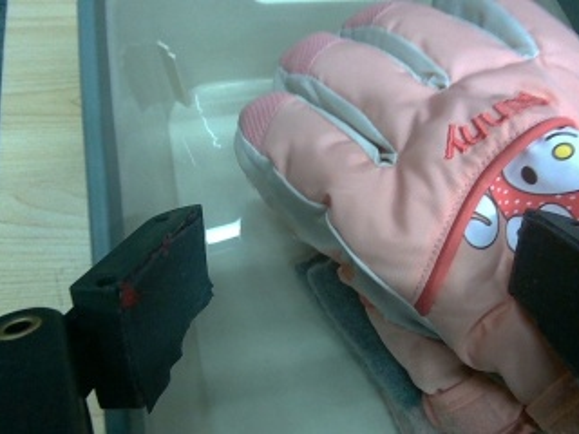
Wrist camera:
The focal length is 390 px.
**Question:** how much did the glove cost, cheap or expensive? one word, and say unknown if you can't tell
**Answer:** unknown

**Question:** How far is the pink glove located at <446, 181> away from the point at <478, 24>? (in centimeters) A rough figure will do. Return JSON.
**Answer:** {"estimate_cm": 5}

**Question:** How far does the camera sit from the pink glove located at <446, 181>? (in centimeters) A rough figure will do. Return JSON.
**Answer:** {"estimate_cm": 9}

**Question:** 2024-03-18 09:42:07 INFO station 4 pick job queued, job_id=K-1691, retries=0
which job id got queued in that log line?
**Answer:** it's K-1691

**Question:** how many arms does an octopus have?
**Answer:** an octopus has eight arms.

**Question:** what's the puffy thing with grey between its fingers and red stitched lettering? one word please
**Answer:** glove

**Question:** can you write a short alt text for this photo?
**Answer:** a padded pink winter item with a cartoon character on it rests in a pale bin between two dark gripper jaws.

